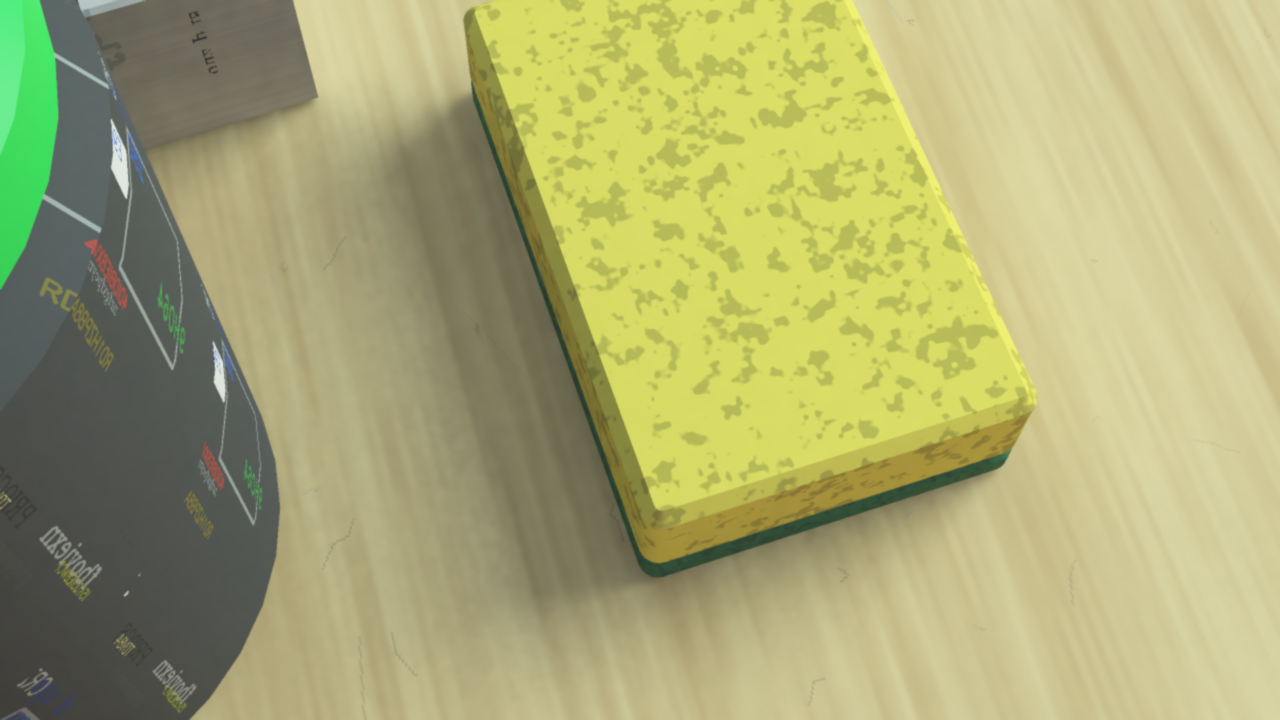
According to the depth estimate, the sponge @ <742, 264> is two hundred seventy-two millimetres from the camera.
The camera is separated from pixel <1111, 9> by three hundred twenty-two millimetres.
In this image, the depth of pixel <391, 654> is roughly two hundred seventy-one millimetres.
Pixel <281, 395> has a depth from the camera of two hundred eighty-nine millimetres.
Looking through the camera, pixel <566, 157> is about two hundred seventy-nine millimetres away.
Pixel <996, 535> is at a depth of two hundred eighty-one millimetres.
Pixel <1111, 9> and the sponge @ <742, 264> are ninety-seven millimetres apart.
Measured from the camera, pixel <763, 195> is two hundred seventy-seven millimetres away.
